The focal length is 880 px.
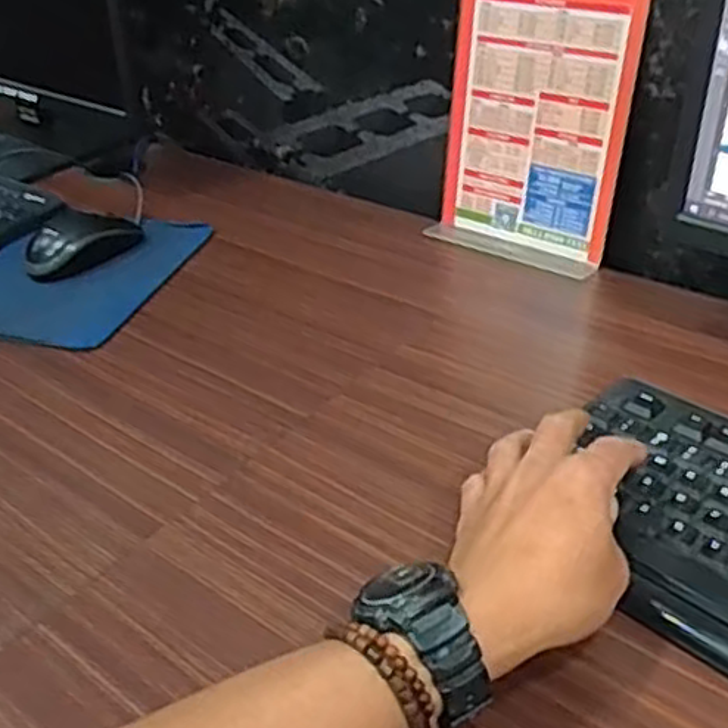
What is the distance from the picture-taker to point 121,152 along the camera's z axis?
3.188 ft

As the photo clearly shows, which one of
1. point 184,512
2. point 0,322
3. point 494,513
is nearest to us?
point 494,513

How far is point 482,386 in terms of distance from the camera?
609 millimetres

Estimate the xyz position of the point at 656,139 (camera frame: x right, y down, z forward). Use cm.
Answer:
(21.8, -16.8, 68.8)

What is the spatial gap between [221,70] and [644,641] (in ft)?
2.426

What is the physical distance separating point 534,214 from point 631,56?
0.142 meters

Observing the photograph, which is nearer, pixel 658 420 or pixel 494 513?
pixel 494 513

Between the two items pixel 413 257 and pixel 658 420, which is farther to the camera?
pixel 413 257

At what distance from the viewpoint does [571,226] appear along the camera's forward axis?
2.399 ft

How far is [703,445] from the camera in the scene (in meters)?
0.509

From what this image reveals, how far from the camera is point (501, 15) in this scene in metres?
0.703

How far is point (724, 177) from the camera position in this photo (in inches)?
21.91

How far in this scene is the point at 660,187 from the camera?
2.314ft

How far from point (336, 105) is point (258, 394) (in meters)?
0.381

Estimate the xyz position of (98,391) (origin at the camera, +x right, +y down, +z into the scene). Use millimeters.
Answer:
(-190, 20, 620)

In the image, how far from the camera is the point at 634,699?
1.319 feet

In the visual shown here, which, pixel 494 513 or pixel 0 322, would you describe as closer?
pixel 494 513

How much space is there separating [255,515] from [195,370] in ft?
0.517

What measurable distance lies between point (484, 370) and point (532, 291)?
0.389 feet

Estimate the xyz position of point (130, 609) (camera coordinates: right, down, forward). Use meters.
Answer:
(-0.122, 0.128, 0.451)

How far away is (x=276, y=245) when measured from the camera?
2.589ft

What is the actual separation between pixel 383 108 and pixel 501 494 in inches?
20.25

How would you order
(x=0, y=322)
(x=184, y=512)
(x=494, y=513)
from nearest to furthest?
(x=494, y=513), (x=184, y=512), (x=0, y=322)
